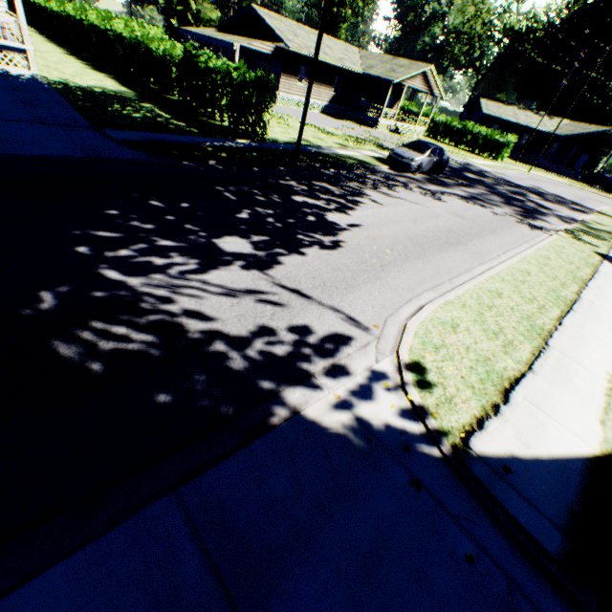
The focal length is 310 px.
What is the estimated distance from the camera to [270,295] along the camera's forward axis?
559cm

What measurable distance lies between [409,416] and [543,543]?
1.76 metres

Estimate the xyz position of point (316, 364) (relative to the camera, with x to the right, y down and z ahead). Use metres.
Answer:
(0.15, 0.87, 4.54)

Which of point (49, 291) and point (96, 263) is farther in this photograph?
point (96, 263)

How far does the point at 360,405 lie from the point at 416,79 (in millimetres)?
39977

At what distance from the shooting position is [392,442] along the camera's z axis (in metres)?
3.80

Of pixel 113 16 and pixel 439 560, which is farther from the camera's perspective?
pixel 113 16

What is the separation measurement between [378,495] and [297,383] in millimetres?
1598

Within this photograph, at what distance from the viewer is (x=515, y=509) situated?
3.44 meters

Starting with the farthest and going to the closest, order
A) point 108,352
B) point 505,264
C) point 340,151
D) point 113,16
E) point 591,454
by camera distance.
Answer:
point 113,16 > point 340,151 > point 505,264 > point 591,454 > point 108,352

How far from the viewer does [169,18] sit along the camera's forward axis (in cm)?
4634

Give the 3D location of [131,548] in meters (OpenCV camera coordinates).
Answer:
(-1.42, 1.97, 2.49)

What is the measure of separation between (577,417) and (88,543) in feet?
21.4

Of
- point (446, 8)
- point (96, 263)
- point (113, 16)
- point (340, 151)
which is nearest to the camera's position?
point (96, 263)

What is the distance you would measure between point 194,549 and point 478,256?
1044 centimetres

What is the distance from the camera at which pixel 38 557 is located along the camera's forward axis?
91.9 inches

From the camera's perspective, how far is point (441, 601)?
2.67 meters

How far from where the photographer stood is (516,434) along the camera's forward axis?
4.29 m

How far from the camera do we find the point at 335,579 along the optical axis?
8.56 feet

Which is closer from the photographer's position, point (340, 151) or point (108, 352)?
point (108, 352)

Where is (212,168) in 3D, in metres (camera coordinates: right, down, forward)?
(-3.18, -4.68, 10.43)

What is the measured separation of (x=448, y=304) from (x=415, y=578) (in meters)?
5.15

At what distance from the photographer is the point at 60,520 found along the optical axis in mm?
2525
